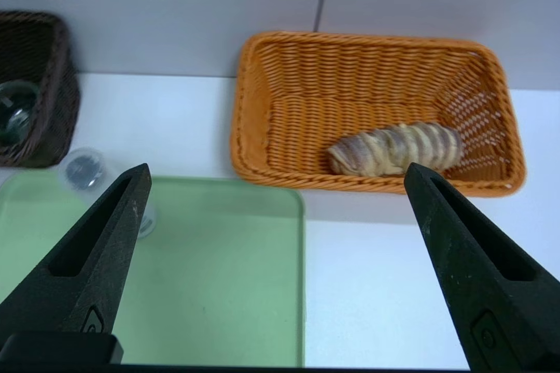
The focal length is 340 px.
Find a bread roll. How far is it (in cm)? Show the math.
Pixel: (395, 147)
Opposite edges: (328, 154), (462, 145)
Apparent size = sqrt((462 - 328)**2 + (154 - 145)**2) = 134 px
Actual size ~ 15.2 cm
Depth = focal length * actual size / apparent size = 340 * 15.2 / 134 = 38.6 cm
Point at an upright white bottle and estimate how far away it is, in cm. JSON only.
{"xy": [83, 171], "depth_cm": 27.1}
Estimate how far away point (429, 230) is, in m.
0.104
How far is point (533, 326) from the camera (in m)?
0.062
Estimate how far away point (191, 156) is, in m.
0.445
